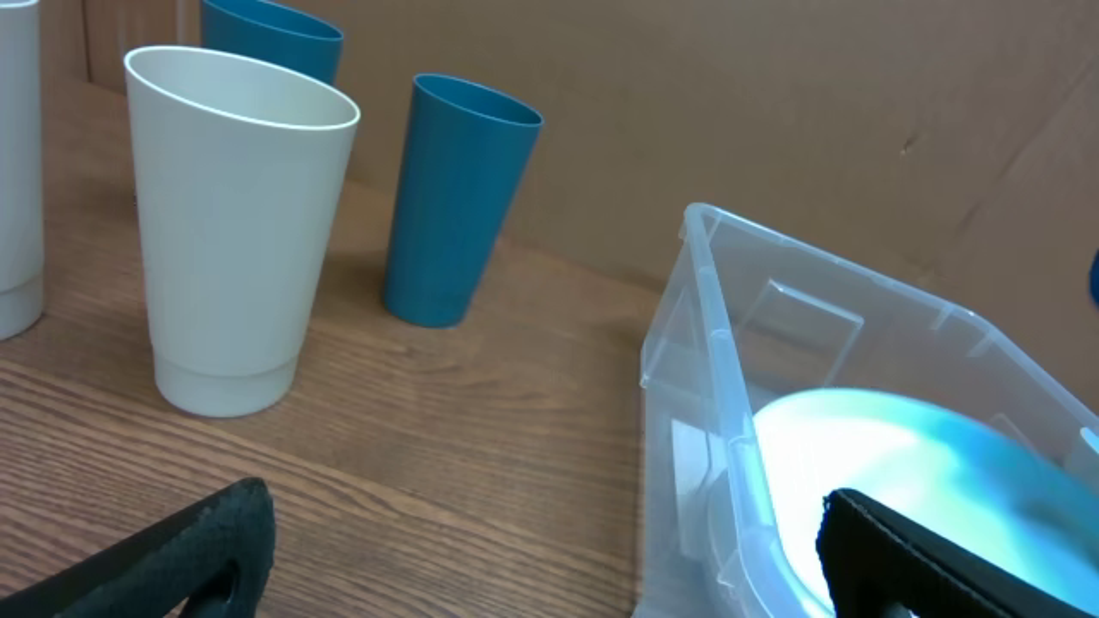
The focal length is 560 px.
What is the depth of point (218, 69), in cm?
26.0
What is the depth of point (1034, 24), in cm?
47.7
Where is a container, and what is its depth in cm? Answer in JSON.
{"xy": [780, 323], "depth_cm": 49.4}
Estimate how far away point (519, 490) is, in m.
0.318
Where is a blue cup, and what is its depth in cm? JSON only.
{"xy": [474, 127], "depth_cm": 33.7}
